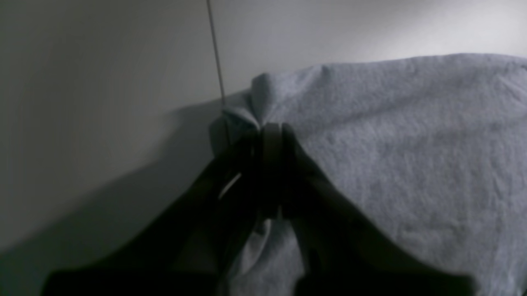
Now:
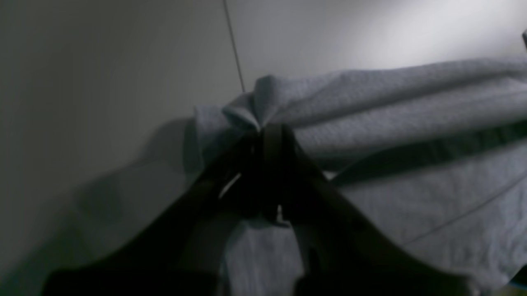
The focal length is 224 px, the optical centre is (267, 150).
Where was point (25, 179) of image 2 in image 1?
out of view
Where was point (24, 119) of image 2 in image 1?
out of view
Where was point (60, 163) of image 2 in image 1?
out of view
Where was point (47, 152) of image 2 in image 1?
out of view
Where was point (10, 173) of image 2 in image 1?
out of view
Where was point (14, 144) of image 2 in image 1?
out of view
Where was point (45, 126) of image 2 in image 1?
out of view
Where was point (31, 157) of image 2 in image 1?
out of view
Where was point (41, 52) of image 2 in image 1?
out of view
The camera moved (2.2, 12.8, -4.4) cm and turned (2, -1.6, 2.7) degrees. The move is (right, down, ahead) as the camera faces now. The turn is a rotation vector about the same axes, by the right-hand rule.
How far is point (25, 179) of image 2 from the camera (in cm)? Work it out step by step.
Same point in image 1: out of view, so can't triangulate
Depth by eye ≈ 13.0 cm
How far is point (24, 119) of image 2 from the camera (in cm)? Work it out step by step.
Same point in image 1: out of view, so can't triangulate
Depth by eye ≈ 13.2 cm
